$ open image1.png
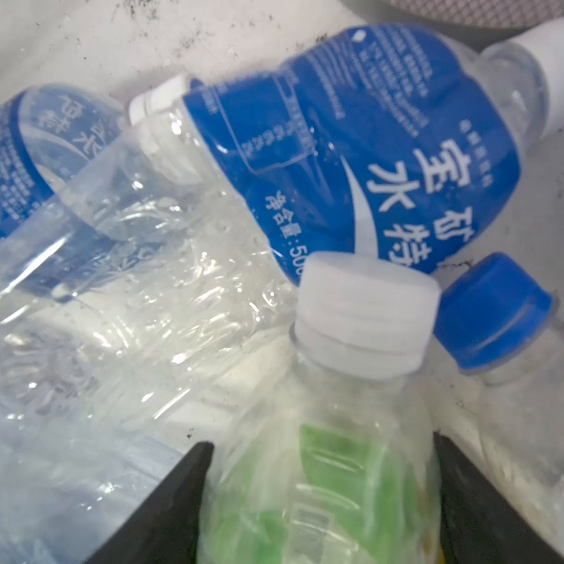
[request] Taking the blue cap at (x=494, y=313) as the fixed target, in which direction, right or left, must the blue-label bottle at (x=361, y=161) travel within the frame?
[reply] right
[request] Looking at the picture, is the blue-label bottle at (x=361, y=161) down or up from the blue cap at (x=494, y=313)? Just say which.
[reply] up
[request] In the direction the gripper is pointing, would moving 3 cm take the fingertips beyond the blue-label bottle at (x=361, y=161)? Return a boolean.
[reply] true
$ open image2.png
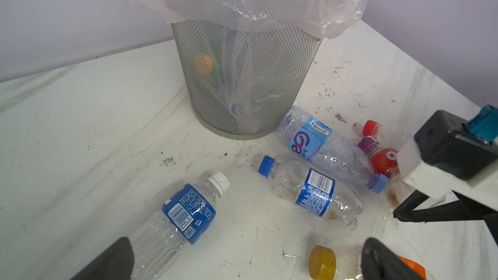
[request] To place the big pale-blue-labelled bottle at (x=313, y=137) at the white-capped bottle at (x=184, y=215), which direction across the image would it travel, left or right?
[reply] left
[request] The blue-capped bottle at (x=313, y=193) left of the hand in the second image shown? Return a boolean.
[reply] false
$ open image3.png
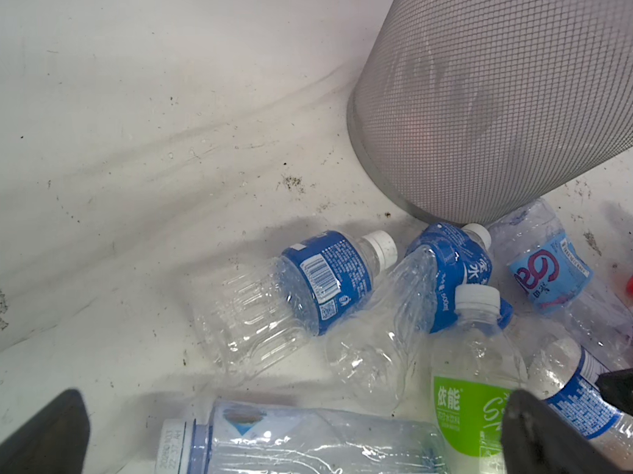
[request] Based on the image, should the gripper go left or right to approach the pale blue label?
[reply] right
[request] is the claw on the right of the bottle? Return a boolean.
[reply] true
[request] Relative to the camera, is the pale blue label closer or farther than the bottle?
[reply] farther
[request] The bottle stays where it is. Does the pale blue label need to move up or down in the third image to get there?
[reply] down
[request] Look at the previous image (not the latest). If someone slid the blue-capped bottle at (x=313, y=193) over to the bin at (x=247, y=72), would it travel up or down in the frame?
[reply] up
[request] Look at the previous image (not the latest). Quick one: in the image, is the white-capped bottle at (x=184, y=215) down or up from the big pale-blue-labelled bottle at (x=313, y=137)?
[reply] down
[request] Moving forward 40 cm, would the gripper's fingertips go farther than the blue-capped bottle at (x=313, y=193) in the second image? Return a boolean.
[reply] true
